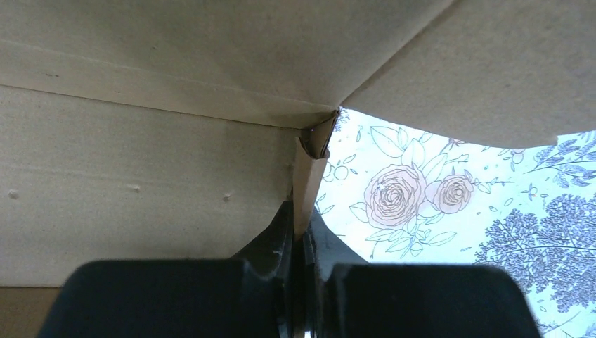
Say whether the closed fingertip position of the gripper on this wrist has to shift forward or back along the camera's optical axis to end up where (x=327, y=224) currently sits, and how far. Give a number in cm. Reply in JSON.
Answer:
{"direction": "forward", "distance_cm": 2.5}

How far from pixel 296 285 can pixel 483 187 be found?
15.1 centimetres

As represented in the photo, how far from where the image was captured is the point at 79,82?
0.409 feet

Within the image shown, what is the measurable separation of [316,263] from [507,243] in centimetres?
19.6

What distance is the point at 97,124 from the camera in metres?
0.13

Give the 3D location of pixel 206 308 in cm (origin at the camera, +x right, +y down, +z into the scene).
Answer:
(-0.9, 1.4, 3.1)

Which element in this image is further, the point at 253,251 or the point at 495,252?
the point at 495,252

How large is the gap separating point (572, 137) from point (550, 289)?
12.0 centimetres

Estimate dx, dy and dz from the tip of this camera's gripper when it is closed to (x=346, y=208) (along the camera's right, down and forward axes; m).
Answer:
(0.027, 0.002, 0.025)

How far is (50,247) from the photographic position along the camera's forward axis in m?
0.14

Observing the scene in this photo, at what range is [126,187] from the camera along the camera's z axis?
14.3 cm

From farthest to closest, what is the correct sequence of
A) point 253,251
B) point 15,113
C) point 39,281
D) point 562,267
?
1. point 562,267
2. point 39,281
3. point 15,113
4. point 253,251

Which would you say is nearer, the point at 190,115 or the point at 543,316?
the point at 190,115

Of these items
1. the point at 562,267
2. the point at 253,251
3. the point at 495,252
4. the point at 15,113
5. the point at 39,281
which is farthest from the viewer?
the point at 562,267

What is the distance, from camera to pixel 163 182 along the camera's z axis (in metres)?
0.14

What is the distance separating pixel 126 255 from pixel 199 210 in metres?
0.04

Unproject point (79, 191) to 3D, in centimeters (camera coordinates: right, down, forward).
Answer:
(-10.3, 0.9, 14.0)

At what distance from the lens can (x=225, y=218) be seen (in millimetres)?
155

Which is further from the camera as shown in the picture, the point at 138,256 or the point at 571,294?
the point at 571,294

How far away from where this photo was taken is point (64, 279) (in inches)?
5.86

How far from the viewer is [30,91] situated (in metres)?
0.13

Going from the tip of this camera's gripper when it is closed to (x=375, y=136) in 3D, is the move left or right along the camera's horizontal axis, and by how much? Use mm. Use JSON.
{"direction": "right", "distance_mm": 42}

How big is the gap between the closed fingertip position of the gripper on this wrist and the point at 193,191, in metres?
0.05

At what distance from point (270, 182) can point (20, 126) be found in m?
0.11

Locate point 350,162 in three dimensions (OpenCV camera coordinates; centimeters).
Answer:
(2.7, -0.6, 16.7)

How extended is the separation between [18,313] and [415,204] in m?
0.21

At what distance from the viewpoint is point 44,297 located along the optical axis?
0.479 ft
